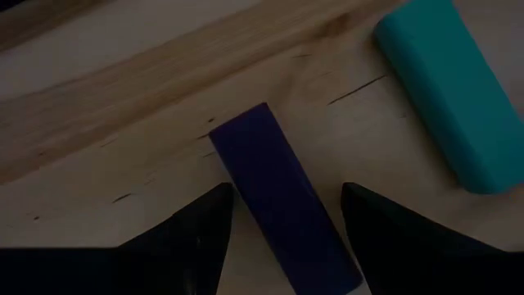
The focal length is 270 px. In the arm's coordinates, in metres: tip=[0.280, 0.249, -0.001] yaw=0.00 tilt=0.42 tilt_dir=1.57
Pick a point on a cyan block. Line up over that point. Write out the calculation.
Cyan block: at (450, 90)
Going straight down, the gripper lands at: (288, 196)
Error right in the image: about 0.057 m
Error up in the image: about 0.038 m
Image right, in the arm's axes = (cos(yaw), sin(yaw)) = (cos(0.00), sin(0.00)) = (1.000, 0.000)
Image up, in the arm's axes = (-sin(yaw), cos(yaw)) = (0.000, 1.000)
Move = error right * image right + error up * image up = 0.057 * (1.000, 0.000) + 0.038 * (0.000, 1.000) = (0.057, 0.038) m
New position = tip + move = (0.280, 0.249) + (0.057, 0.038) = (0.337, 0.287) m
Distance to move = sqrt(0.057^2 + 0.038^2) = 0.069 m
Lined up before moving (within 0.02 m)? 0.069 >= 0.02, so no
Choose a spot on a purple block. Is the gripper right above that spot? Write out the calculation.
Purple block: at (262, 147)
Going straight down, the gripper lands at: (288, 196)
Error right in the image: about -0.010 m
Error up in the image: about 0.018 m
Image right, in the arm's axes = (cos(yaw), sin(yaw)) = (cos(0.00), sin(0.00)) = (1.000, 0.000)
Image up, in the arm's axes = (-sin(yaw), cos(yaw)) = (0.000, 1.000)
Move = error right * image right + error up * image up = -0.010 * (1.000, 0.000) + 0.018 * (0.000, 1.000) = (-0.010, 0.018) m
New position = tip + move = (0.280, 0.249) + (-0.010, 0.018) = (0.270, 0.267) m
Distance to move = sqrt((-0.010)^2 + 0.018^2) = 0.021 m
Lined up (within 0.02 m)? 0.021 >= 0.02, so no
